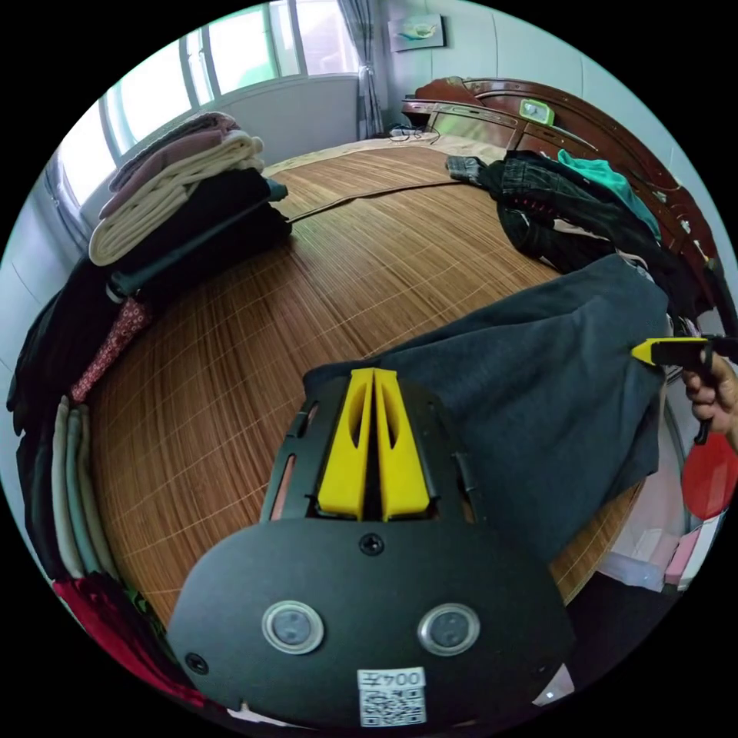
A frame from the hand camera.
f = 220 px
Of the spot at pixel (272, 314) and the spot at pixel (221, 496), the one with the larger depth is the spot at pixel (272, 314).
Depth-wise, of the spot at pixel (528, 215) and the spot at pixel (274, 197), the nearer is the spot at pixel (274, 197).
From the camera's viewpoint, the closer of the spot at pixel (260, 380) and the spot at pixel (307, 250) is the spot at pixel (260, 380).
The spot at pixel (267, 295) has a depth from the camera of 0.33 m.
